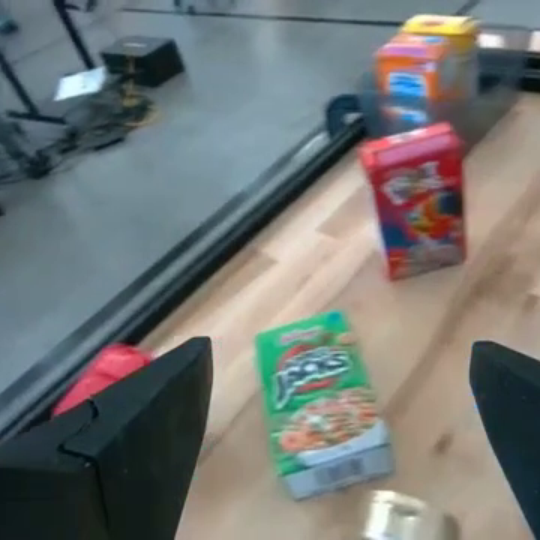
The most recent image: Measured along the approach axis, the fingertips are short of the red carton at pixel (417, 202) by 295 millimeters.
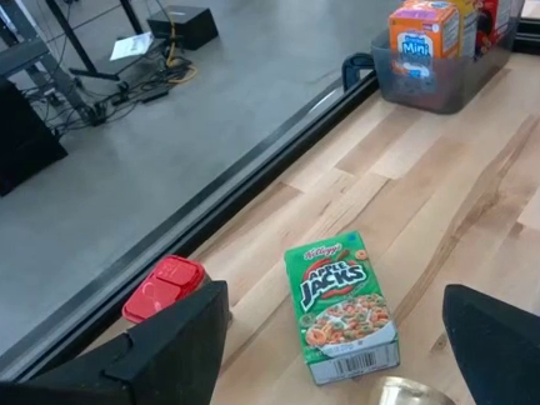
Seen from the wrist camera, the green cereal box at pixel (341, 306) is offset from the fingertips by 24 millimeters right.
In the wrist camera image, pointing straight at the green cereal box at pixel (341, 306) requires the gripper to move down.
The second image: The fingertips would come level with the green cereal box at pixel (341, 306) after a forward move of 197 millimeters.
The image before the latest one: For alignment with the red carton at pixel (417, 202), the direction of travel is right.
